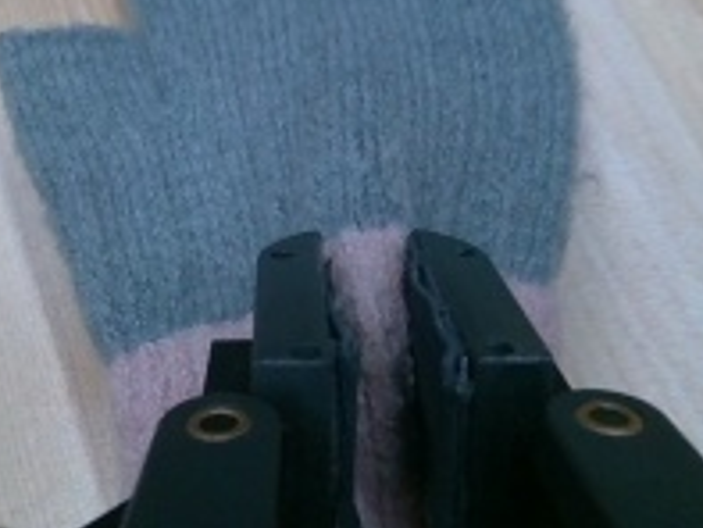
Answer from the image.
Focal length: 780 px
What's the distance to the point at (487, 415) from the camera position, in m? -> 0.077m
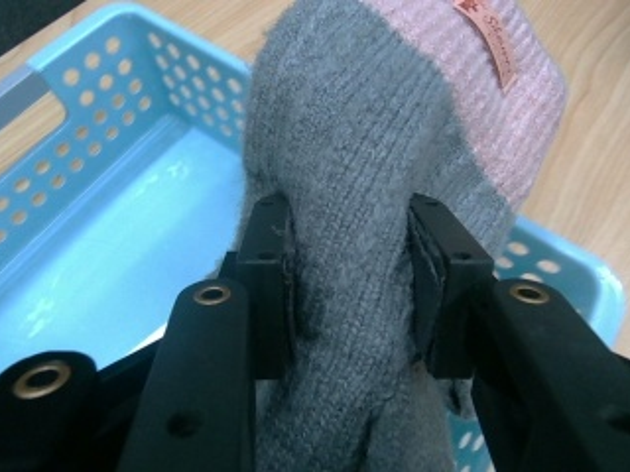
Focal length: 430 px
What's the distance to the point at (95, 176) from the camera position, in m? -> 0.280m
